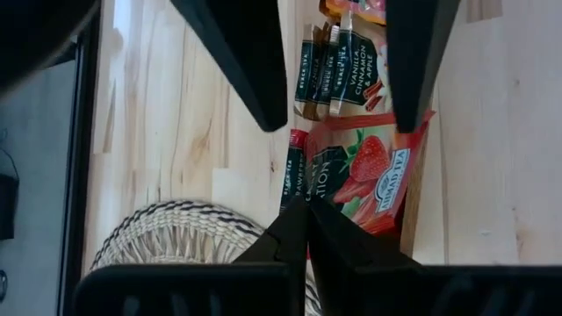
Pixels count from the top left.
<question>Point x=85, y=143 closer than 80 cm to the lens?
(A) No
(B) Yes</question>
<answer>(B)</answer>
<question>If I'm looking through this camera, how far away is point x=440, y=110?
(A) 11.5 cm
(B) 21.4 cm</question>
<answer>(B)</answer>
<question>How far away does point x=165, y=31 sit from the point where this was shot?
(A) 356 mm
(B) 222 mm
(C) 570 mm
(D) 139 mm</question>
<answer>(A)</answer>
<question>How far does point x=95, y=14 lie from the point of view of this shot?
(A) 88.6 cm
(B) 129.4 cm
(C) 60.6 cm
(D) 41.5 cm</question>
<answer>(D)</answer>
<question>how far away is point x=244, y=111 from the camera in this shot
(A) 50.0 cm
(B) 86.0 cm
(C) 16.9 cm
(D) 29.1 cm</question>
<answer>(D)</answer>
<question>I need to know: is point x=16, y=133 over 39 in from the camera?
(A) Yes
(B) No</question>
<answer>(A)</answer>
